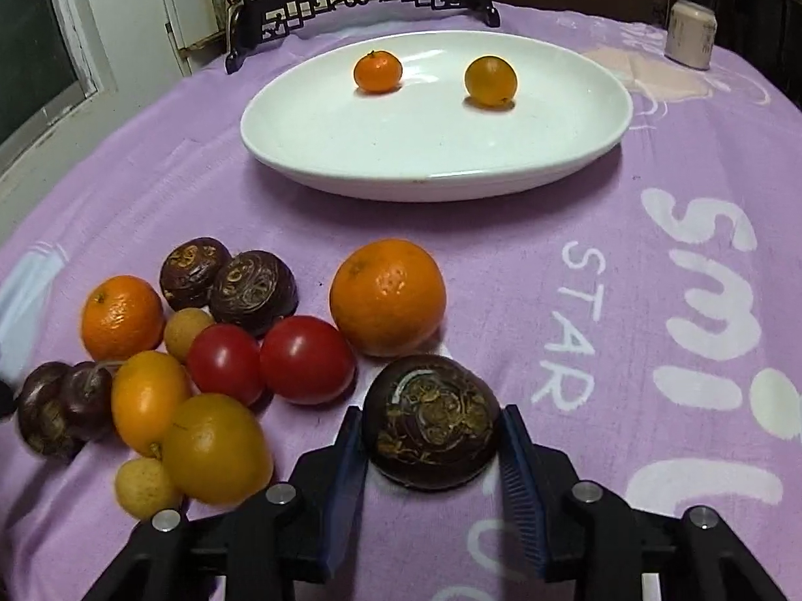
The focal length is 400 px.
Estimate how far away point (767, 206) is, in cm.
18.5
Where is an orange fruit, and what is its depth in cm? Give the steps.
Location: (388, 292)
Opposite edges: (345, 336), (431, 258)
Span in pixels = √((431 - 345)² + (336 - 258)²) = 116 px
Actual span ≈ 3.8 cm
Distance = focal length · actual span / span in pixels = 400 · 3.8 / 116 = 13.1 cm
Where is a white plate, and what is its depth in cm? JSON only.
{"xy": [410, 144], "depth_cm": 22.4}
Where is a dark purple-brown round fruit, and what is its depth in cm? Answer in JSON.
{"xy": [428, 418], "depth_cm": 10.5}
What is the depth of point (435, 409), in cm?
10.7
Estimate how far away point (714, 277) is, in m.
0.157
